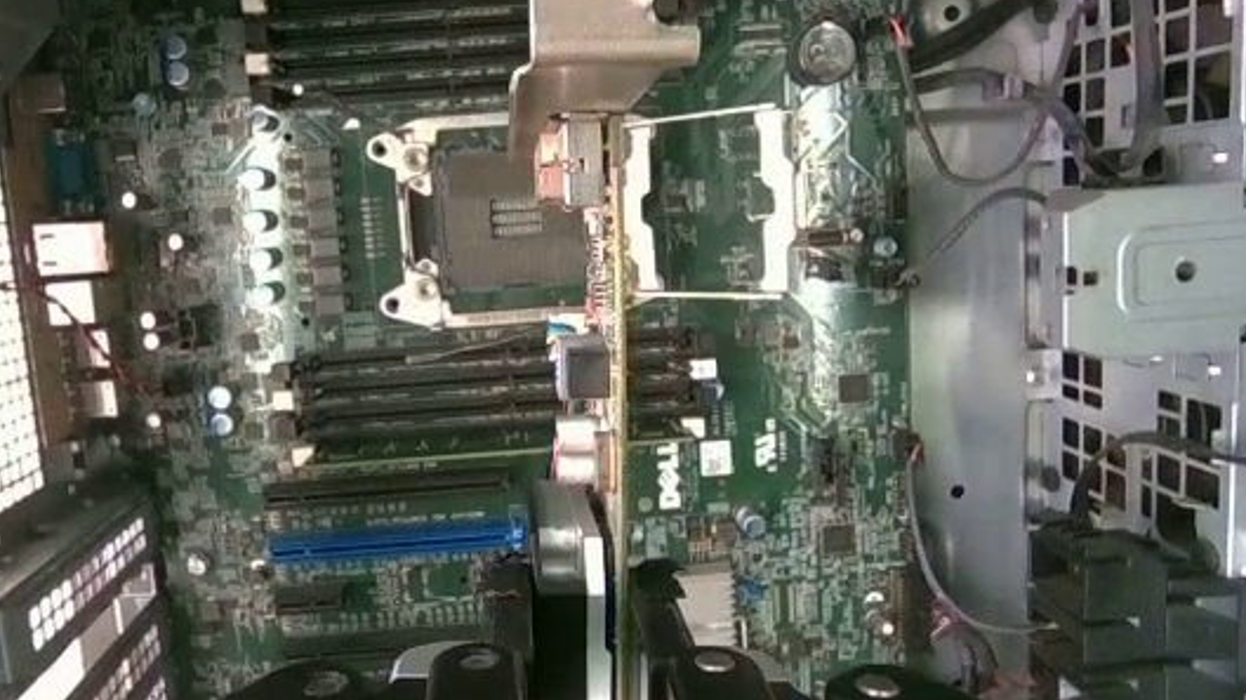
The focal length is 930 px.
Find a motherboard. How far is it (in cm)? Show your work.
Location: (347, 319)
Edges: (64, 342), (904, 316)
Size in pixels = √((904 - 64)² + (342 - 316)²) = 840 px
Real size ≈ 30.4 cm
Distance = focal length · real size / size in pixels = 930 · 30.4 / 840 = 33.7 cm
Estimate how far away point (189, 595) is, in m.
0.352
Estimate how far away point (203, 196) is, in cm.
33.3
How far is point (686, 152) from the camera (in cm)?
33.4
